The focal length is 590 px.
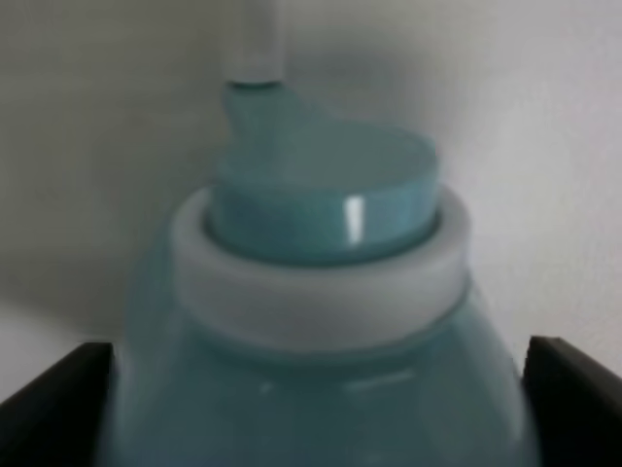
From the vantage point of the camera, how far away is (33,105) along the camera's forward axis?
11.7 cm

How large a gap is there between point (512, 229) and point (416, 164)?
0.030 meters

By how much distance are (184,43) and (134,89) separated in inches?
0.54

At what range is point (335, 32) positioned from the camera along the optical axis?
0.118 metres

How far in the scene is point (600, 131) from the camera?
0.439 feet

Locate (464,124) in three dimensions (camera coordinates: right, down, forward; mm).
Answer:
(33, -24, 129)

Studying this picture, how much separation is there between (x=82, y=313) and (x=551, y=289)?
0.114 meters

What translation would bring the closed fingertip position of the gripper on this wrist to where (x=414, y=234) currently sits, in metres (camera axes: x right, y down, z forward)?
(0.022, -0.030, 0.022)

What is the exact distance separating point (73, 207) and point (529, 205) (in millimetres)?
102

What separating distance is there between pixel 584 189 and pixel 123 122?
104mm

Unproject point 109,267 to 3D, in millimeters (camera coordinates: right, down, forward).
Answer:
(-46, 7, 133)

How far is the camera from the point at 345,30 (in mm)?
119

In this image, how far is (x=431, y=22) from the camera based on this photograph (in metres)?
0.120

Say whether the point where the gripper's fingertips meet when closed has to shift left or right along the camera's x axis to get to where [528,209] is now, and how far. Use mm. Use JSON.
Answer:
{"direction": "right", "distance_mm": 48}

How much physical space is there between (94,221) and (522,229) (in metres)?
0.098

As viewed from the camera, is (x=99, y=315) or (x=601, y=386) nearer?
(x=601, y=386)

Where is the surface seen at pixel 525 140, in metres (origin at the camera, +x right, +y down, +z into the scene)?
(0.047, -0.021, 0.132)

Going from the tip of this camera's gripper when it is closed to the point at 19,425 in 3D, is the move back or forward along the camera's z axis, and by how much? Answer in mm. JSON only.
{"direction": "back", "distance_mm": 24}

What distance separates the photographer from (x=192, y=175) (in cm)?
12.7

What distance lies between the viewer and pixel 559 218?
142mm

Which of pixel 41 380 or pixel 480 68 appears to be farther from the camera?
pixel 480 68

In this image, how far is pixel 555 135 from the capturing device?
0.436 feet

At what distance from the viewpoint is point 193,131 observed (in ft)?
0.404

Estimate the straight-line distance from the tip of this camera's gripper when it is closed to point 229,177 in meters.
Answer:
0.048
